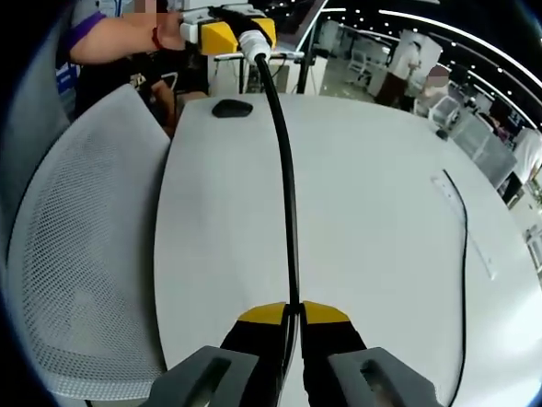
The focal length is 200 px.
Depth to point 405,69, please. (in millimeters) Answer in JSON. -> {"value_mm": 2116}
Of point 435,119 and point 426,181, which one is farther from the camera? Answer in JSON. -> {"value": "point 435,119"}
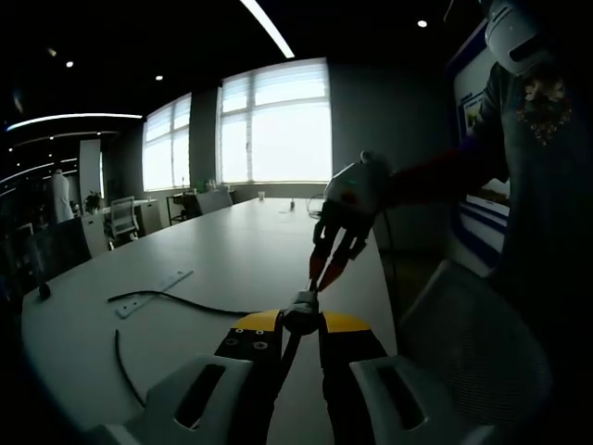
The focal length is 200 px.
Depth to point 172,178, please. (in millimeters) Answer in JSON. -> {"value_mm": 3430}
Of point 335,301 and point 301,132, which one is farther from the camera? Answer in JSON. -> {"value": "point 301,132"}
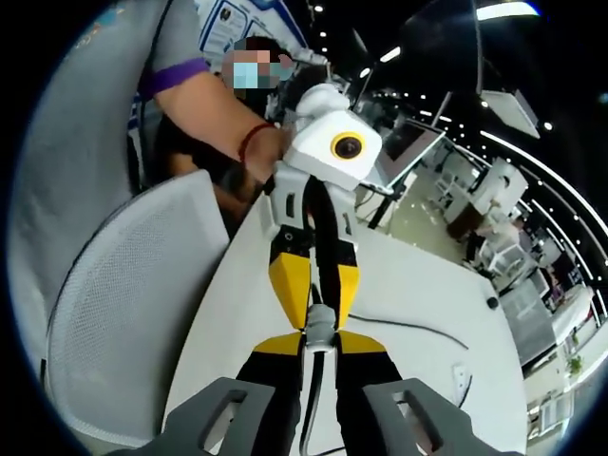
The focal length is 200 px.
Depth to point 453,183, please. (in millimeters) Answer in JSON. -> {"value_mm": 3578}
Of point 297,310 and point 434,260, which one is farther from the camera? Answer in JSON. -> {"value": "point 434,260"}
